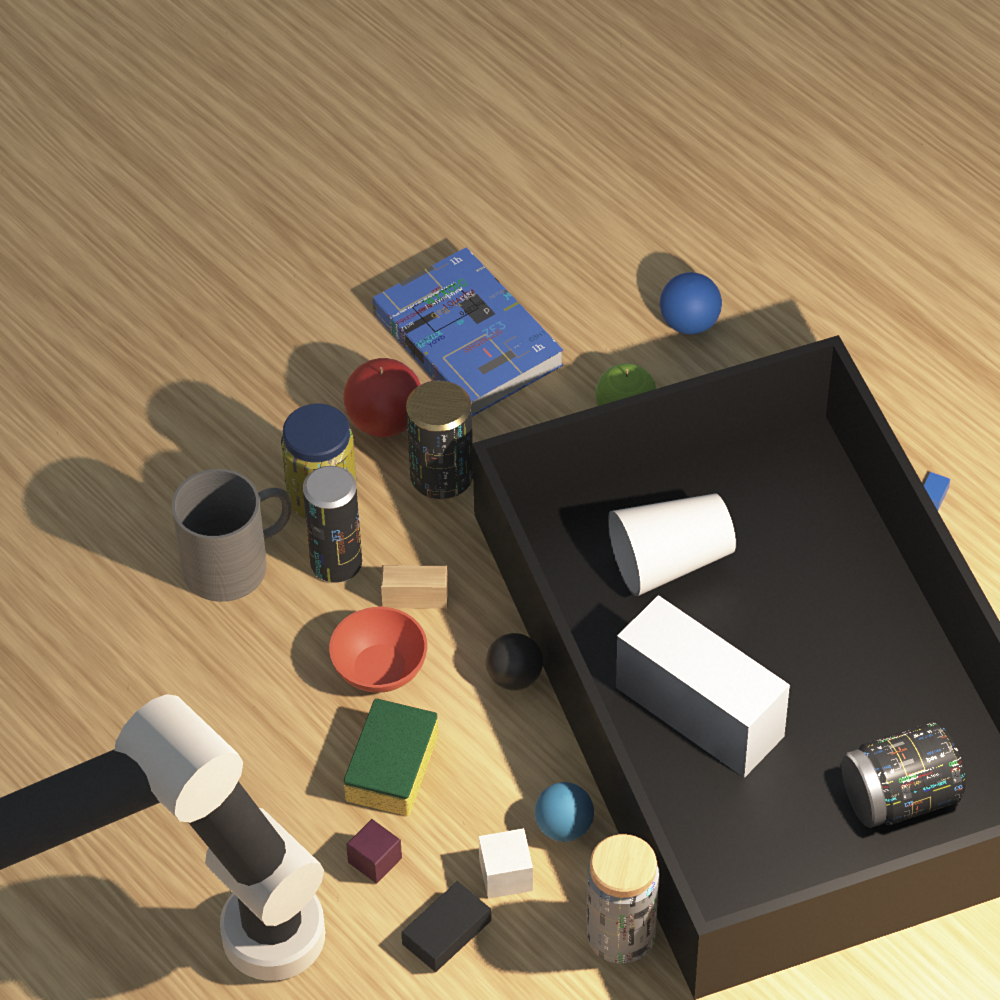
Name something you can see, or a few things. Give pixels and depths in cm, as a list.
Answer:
- jar [622, 899]: 295.0 cm
- ball [514, 661]: 318.9 cm

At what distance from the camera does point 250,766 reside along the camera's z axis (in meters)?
3.181

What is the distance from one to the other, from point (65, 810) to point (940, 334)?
4.018ft

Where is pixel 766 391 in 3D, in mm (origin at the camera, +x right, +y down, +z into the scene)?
(274, -112, 3359)

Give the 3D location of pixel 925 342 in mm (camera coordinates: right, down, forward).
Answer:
(456, -169, 3495)

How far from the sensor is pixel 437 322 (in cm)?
348.6

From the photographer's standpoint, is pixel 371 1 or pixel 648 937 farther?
pixel 371 1

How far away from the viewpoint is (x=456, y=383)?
3435mm

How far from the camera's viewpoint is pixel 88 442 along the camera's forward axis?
134.92 inches

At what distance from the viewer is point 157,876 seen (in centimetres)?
310.8

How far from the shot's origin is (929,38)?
3.770m

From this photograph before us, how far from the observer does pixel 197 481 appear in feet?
10.727

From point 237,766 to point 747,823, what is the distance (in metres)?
0.618

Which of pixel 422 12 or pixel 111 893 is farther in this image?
pixel 422 12

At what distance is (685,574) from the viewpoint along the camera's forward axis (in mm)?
3310

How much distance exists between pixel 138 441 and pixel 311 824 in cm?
51.1

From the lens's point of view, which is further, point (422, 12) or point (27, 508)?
point (422, 12)

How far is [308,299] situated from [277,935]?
0.817 meters
